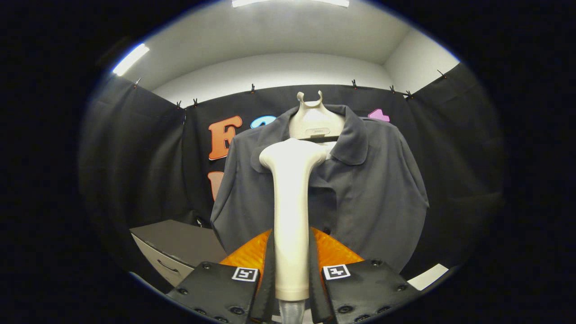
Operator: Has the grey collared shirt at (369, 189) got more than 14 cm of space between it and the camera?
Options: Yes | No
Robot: Yes
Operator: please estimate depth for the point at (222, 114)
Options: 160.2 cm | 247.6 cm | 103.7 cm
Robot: 103.7 cm
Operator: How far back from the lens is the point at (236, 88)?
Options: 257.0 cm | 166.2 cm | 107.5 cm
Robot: 107.5 cm
